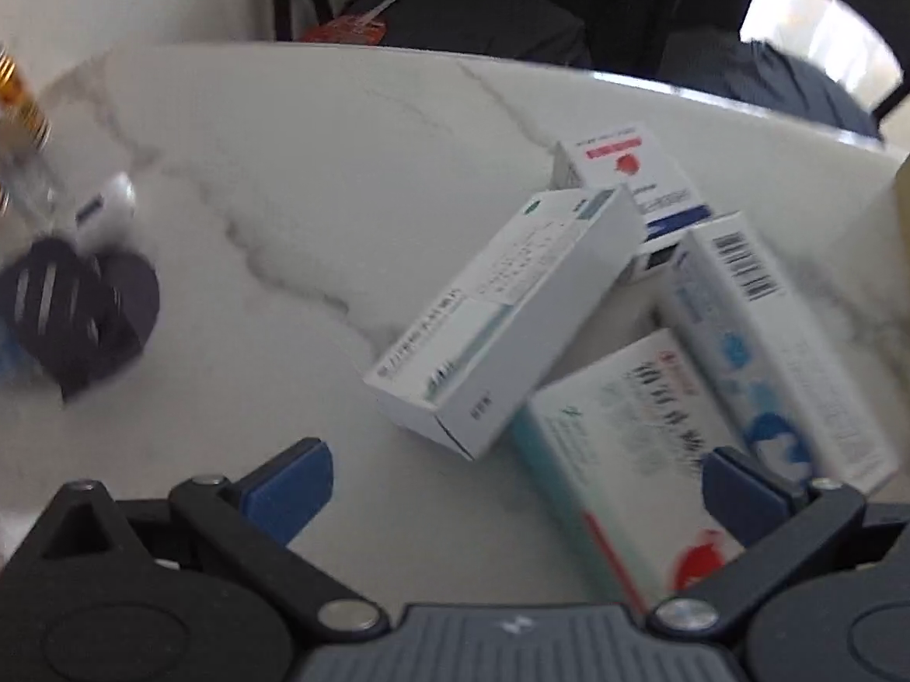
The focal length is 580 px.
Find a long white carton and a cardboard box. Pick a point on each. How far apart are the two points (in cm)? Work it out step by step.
Long white carton: pixel (615, 440), depth ≈ 22.1 cm
Cardboard box: pixel (800, 415), depth ≈ 19.1 cm
Gap across the image ≈ 6.6 cm
Depth gap = 22.1 - 19.1 = 3.0 cm
Total distance = sqrt(gap across the image^2 + depth gap^2) = sqrt(6.6^2 + 3.0^2) = 7.2 cm
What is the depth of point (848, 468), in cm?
17.9
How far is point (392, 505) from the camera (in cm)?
24.0
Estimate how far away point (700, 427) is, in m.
0.225
